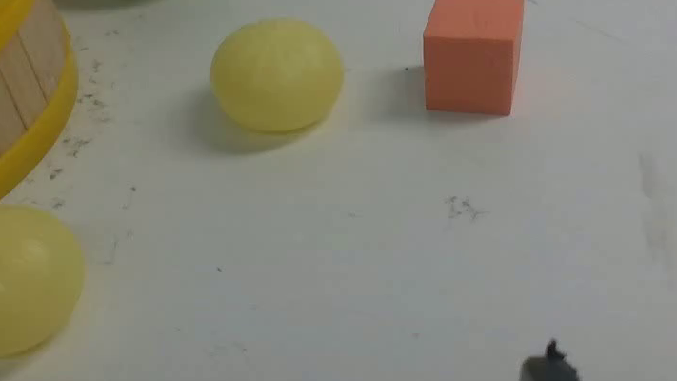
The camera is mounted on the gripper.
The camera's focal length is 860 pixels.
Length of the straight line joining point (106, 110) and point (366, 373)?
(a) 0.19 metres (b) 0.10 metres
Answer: (a) 0.19 metres
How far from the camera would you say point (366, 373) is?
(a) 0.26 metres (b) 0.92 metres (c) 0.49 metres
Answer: (a) 0.26 metres
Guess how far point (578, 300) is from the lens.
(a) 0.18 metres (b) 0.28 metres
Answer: (b) 0.28 metres
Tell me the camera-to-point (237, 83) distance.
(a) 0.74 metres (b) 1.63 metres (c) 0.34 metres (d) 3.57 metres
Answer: (c) 0.34 metres
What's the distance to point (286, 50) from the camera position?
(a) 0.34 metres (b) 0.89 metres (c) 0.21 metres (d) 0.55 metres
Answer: (a) 0.34 metres
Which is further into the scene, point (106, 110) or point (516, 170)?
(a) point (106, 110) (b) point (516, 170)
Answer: (a) point (106, 110)
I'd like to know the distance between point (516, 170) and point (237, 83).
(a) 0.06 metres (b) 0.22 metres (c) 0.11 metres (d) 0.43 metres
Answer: (c) 0.11 metres
